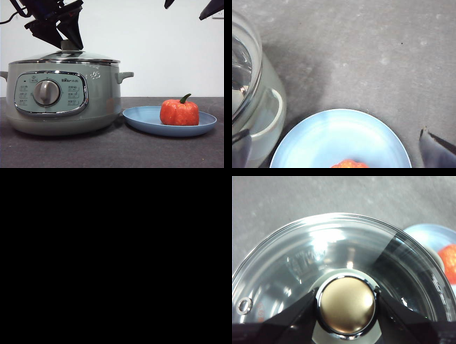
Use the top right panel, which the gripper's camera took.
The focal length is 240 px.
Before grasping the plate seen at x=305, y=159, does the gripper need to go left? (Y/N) Y
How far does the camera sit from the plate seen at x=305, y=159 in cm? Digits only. 37.1
